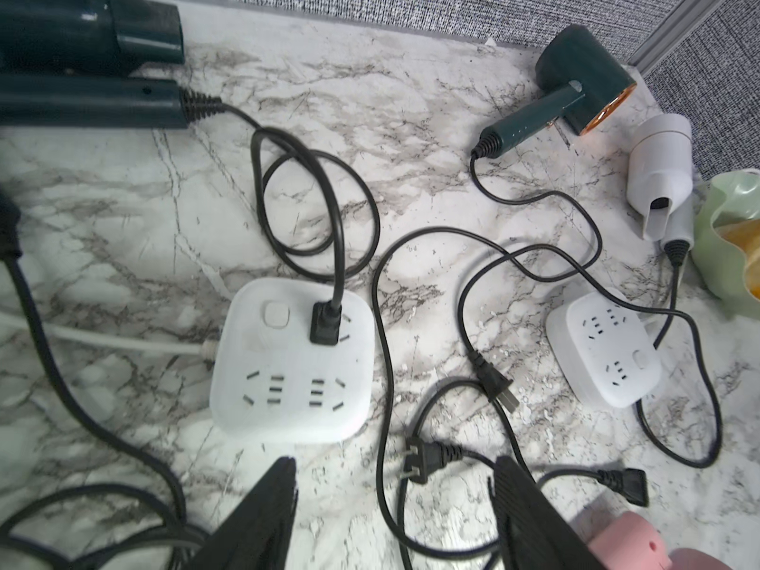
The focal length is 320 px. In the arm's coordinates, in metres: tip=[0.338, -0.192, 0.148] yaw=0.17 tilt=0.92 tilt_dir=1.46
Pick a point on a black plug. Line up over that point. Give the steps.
Black plug: at (431, 456)
Going straight down, the gripper lands at: (321, 450)
Gap right in the picture ≈ 0.072 m
Gap up in the picture ≈ -0.003 m
Picture right, in the arm's axes = (cos(yaw), sin(yaw)) = (cos(0.17), sin(0.17)) = (0.986, 0.169)
Picture up, in the arm's axes = (-sin(yaw), cos(yaw)) = (-0.169, 0.986)
Move = gap right × picture right + gap up × picture up = 0.072 × (0.986, 0.169) + (-0.003) × (-0.169, 0.986) = (0.071, 0.009) m
New position = tip + move = (0.338, -0.192) + (0.071, 0.009) = (0.409, -0.183) m
Distance to move = √(0.071² + 0.009²) = 0.072 m
Already lined up (within 0.02 m)? 0.072 ≥ 0.02, so no
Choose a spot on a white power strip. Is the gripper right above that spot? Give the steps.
White power strip: at (605, 353)
Going straight down, the gripper lands at: (321, 450)
Gap right in the picture ≈ 0.243 m
Gap up in the picture ≈ 0.072 m
Picture right, in the arm's axes = (cos(yaw), sin(yaw)) = (cos(0.17), sin(0.17)) = (0.986, 0.169)
Picture up, in the arm's axes = (-sin(yaw), cos(yaw)) = (-0.169, 0.986)
Move = gap right × picture right + gap up × picture up = 0.243 × (0.986, 0.169) + 0.072 × (-0.169, 0.986) = (0.227, 0.112) m
New position = tip + move = (0.338, -0.192) + (0.227, 0.112) = (0.565, -0.080) m
Distance to move = √(0.227² + 0.112²) = 0.253 m
Lined up (within 0.02 m)? 0.253 ≥ 0.02, so no
